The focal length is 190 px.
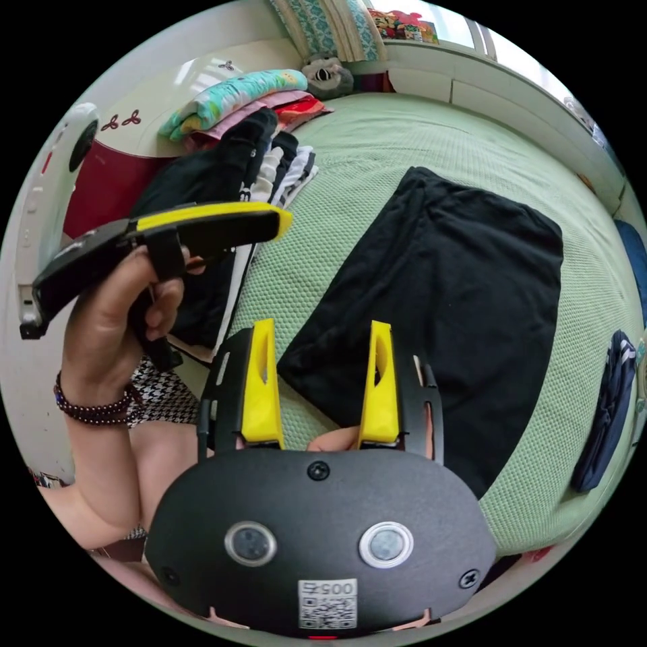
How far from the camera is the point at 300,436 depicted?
0.641 feet

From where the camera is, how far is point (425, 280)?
0.621ft

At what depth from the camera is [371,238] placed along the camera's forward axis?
0.22m

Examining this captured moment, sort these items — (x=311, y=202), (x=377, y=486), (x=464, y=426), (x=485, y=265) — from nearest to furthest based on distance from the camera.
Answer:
(x=377, y=486), (x=464, y=426), (x=485, y=265), (x=311, y=202)

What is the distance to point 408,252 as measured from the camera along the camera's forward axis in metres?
0.20

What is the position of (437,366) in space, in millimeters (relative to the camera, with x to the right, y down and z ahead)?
(109, 36, 165)

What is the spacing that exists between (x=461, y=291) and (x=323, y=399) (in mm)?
193

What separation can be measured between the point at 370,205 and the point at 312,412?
0.29 m

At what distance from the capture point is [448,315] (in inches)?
6.90

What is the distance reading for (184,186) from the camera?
182 millimetres

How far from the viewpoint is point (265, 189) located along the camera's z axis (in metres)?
0.21

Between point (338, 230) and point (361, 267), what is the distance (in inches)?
3.04

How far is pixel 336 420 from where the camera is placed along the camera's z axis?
7.24 inches

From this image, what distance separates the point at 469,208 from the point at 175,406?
106.7 centimetres

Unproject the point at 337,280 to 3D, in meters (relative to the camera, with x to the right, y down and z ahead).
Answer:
(0.014, -0.057, 0.215)

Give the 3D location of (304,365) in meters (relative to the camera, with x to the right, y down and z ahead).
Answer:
(-0.024, 0.039, 0.200)

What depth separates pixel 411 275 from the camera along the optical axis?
0.19 meters

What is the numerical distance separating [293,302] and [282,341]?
0.05m

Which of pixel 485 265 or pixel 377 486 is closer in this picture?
pixel 377 486

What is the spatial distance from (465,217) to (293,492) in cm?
32.3

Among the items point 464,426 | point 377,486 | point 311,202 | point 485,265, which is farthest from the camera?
point 311,202

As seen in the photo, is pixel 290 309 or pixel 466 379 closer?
pixel 466 379
